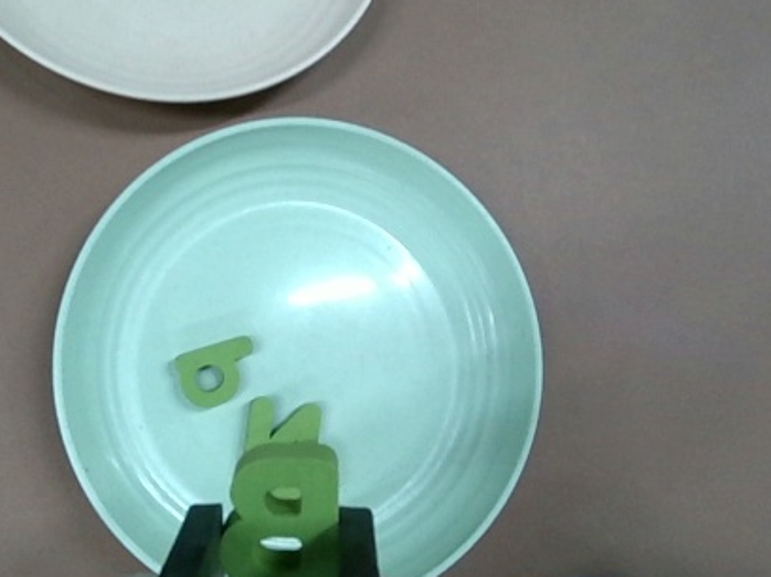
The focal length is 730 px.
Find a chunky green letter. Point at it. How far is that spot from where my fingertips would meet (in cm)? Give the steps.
Where the fingertips would meet: pixel (278, 571), depth ≈ 16.4 cm
Chunky green letter: pixel (281, 517), depth ≈ 14.7 cm
Ahead = object depth - fingertip depth = 14.7 - 16.4 = -1.7 cm
Right of the fingertips ≈ 0.2 cm
Down from the fingertips ≈ -1.7 cm
Distance = sqrt(ahead^2 + right^2 + down^2) = sqrt((-1.7)^2 + 0.2^2 + (-1.7)^2) = 2.4 cm
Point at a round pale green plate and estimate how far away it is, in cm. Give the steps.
Position in the image: (451, 306)
Opposite edges: (55, 335), (541, 358)
Apparent size = sqrt((541 - 55)^2 + (358 - 335)^2) = 487 px
Real size ≈ 19.7 cm
Distance from the camera = focal length * real size / apparent size = 730 * 19.7 / 487 = 29.5 cm
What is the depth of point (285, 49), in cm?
32.0
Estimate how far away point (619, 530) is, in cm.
34.0
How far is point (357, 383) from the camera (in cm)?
31.6
